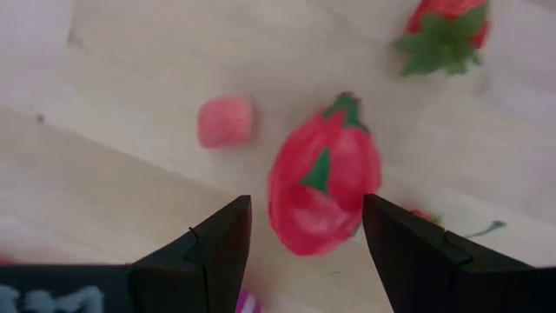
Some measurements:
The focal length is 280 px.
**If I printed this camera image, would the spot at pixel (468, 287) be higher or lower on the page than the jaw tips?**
lower

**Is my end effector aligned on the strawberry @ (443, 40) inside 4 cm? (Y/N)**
N

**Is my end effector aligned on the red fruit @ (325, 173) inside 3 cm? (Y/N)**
Y

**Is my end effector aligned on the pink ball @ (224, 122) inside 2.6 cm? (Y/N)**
N

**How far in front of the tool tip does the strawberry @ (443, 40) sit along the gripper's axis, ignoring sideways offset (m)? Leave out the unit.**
0.031

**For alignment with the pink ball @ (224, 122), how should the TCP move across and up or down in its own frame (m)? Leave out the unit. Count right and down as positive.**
-0.037, -0.025

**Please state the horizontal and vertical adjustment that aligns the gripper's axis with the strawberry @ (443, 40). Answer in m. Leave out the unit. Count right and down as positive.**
0.058, -0.061

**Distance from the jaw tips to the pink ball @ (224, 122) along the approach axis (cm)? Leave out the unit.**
3.6

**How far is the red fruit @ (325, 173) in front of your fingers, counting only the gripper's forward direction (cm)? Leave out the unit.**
0.8

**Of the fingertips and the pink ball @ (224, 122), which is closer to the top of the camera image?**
the pink ball @ (224, 122)

